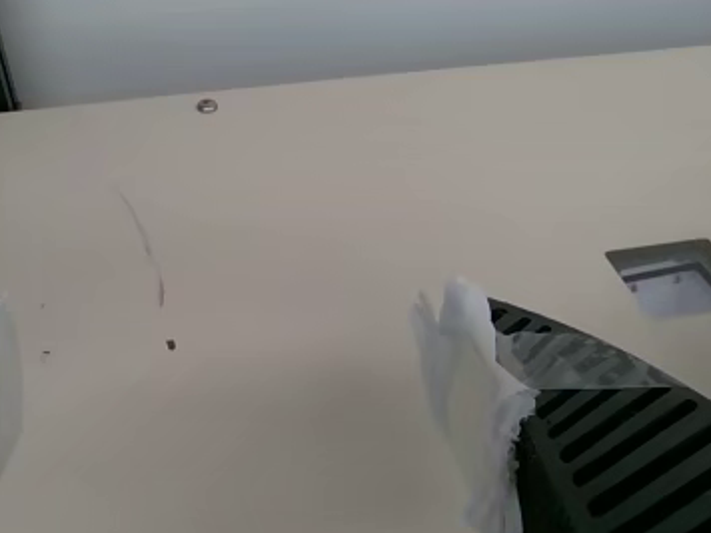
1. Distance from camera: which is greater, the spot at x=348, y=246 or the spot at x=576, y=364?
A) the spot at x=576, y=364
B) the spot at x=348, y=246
B
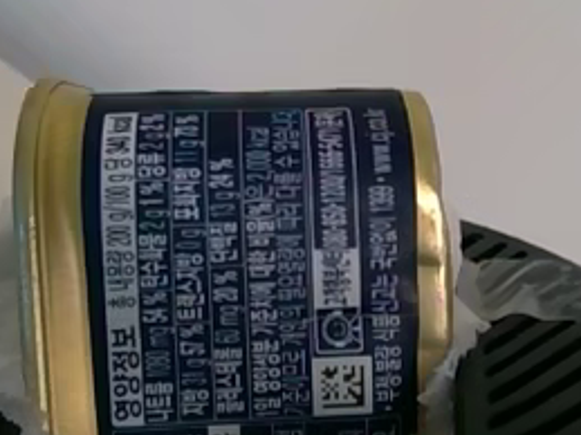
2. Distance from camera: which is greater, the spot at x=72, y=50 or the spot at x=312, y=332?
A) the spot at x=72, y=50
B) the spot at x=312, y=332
A
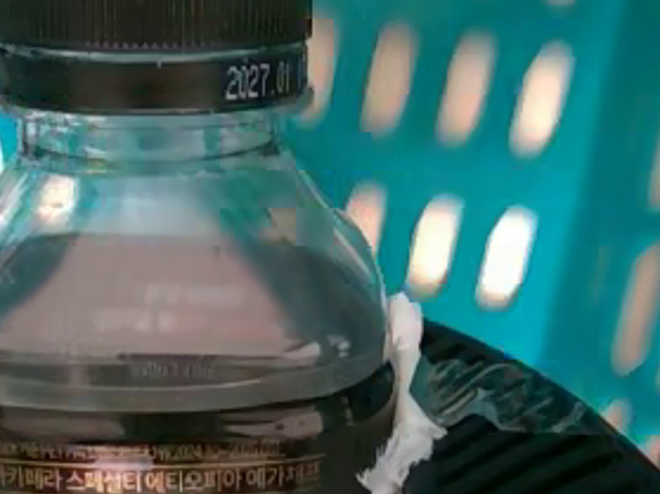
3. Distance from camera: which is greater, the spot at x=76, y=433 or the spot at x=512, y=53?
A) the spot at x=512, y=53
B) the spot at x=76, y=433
A
